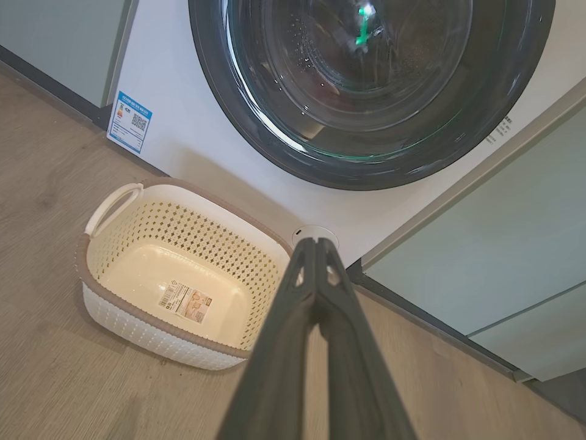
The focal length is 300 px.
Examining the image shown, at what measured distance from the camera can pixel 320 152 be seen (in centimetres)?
52.5

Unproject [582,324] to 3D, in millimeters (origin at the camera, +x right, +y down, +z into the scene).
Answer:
(793, 291, 730)

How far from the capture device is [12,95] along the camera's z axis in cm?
64.6

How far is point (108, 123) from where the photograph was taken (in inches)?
25.35

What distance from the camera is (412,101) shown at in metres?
0.463

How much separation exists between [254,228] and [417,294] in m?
0.486

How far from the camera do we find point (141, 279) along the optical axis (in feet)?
1.779

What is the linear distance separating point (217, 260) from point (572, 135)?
678 mm

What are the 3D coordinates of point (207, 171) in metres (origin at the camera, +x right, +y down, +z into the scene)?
(-0.181, -0.103, 0.654)

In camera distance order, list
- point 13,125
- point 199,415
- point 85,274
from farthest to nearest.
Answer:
1. point 13,125
2. point 199,415
3. point 85,274

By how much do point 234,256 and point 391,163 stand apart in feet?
1.139

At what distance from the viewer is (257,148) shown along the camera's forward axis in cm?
54.4

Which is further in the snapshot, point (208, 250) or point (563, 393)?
point (563, 393)

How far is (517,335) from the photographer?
808 millimetres

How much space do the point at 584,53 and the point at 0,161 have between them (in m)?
0.957

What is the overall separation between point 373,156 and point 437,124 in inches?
4.48

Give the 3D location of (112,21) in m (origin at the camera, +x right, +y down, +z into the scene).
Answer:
(-0.297, -0.327, 0.500)

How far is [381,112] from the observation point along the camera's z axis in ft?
1.598

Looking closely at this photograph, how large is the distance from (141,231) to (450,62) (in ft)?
1.912

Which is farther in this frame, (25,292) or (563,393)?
(563,393)

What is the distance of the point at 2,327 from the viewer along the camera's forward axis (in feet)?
1.365

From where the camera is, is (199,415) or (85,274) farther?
(199,415)

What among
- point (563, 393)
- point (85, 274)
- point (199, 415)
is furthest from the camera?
point (563, 393)
